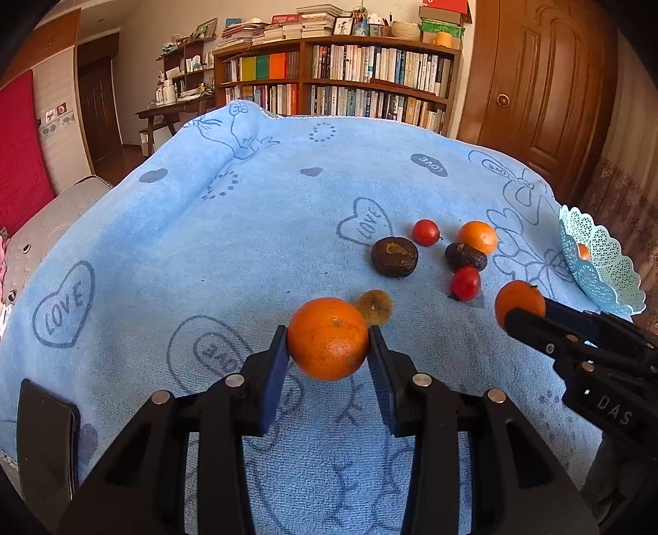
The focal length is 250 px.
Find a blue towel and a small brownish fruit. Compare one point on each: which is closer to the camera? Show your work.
Blue towel: pixel (165, 247), depth ≈ 20.4 cm
Small brownish fruit: pixel (374, 307), depth ≈ 16.3 cm
Depths: 16.3 < 20.4
Closer to the camera: small brownish fruit
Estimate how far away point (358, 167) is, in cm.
33.9
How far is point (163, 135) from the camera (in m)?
2.06
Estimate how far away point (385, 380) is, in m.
0.08
